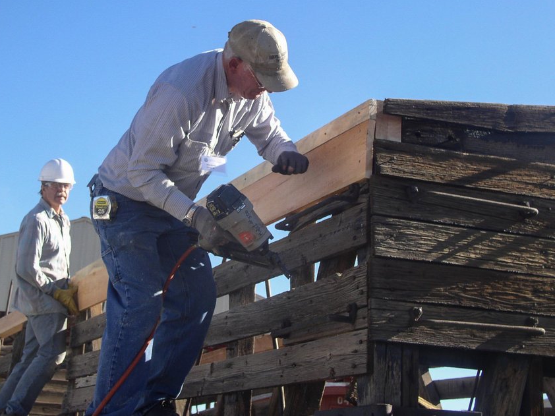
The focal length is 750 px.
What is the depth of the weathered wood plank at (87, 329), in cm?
618.4
